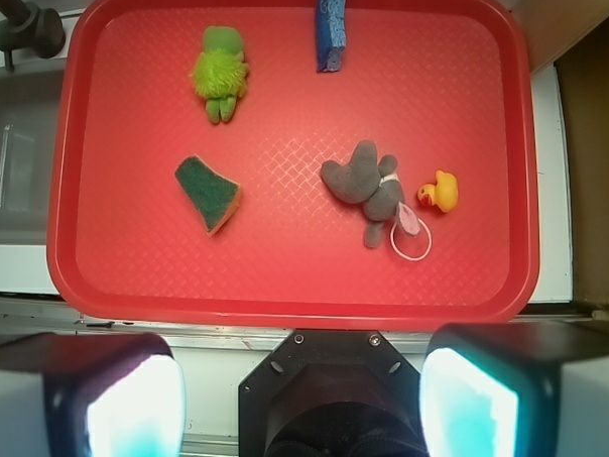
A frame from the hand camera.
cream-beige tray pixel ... Cream-beige tray not found.
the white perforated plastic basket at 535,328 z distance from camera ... No white perforated plastic basket visible.
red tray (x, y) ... 285,292
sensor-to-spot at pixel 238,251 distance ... 28.5 cm.
